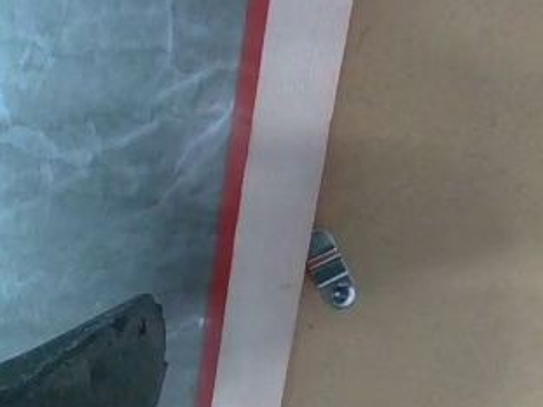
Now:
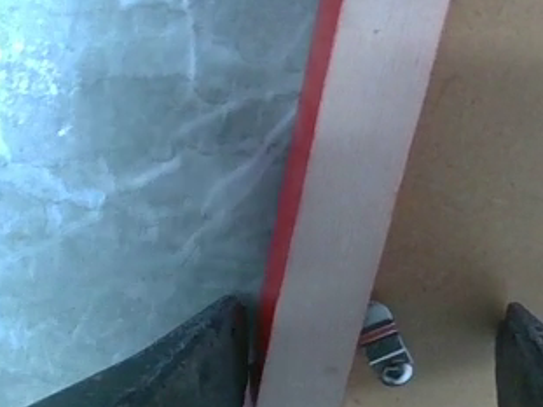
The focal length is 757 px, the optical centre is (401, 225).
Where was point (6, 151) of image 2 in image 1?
[7, 114]
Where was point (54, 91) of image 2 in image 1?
[52, 61]
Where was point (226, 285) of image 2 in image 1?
[195, 236]
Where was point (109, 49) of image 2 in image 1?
[100, 25]
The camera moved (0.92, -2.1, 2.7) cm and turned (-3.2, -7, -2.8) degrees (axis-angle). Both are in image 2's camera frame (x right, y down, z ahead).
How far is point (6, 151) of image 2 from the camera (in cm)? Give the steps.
Same point in image 1: (7, 114)
Lens distortion: small
With the camera's turn undone = (7, 114) rotated by (3.2, 7, 2.8) degrees = (121, 61)
Shift in x = 121 − 6 = 115 px
Pixels from centre = 121 − 401 = -280 px
Depth = (focal length × move right − pixels from centre × move ahead) / shift = (757 × 0.92 − (-280) × 2.7) / 115 = (696.44 − (-756)) / 115 = 1452.44 / 115 = 12.6 cm
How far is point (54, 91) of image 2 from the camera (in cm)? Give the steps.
Same point in image 1: (52, 61)
Lens distortion: small
With the camera's turn undone = (52, 61) rotated by (3.2, 7, 2.8) degrees = (164, 11)
Shift in x = 164 − 54 = 110 px
Pixels from centre = 164 − 401 = -237 px
Depth = (focal length × move right − pixels from centre × move ahead) / shift = (757 × 0.92 − (-237) × 2.7) / 110 = (696.44 − (-639.9)) / 110 = 1336.34 / 110 = 12.1 cm
